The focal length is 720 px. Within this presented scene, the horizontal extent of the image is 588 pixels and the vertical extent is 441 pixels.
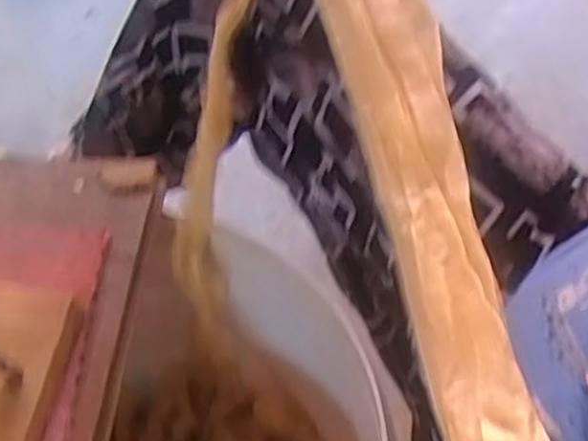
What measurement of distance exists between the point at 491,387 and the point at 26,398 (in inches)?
9.48

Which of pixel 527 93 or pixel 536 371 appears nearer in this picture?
pixel 536 371

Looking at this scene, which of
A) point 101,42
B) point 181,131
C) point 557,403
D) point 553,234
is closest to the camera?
point 557,403

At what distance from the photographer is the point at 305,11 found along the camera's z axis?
1.503 ft

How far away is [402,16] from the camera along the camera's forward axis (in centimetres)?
23.9

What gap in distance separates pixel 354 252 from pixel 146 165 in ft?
0.452

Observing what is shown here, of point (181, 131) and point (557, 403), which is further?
point (181, 131)

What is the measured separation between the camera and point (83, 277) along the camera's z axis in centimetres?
38.6

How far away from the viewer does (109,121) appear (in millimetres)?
579

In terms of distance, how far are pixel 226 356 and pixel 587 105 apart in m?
0.626

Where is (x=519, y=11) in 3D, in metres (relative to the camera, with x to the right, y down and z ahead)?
(0.327, -0.305, 1.116)

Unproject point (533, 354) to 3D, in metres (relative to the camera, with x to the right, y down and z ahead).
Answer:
(0.097, 0.055, 0.306)

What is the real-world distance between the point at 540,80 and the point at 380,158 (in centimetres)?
80.8

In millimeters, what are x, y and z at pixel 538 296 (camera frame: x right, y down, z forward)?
(107, 34, 330)

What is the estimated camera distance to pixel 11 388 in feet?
1.073

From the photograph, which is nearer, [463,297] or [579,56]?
[463,297]

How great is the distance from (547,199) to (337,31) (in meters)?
0.222

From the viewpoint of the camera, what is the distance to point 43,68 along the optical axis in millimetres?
999

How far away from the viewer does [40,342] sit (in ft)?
1.122

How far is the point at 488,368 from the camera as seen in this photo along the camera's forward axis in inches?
6.69

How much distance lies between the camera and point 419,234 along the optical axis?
0.651ft

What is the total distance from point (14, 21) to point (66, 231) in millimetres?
732

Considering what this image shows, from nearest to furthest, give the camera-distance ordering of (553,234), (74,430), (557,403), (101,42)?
(557,403), (74,430), (553,234), (101,42)
